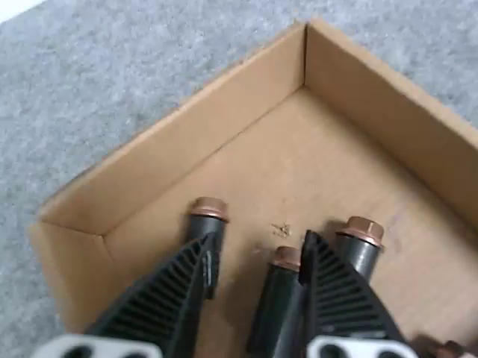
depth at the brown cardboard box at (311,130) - 17.0cm
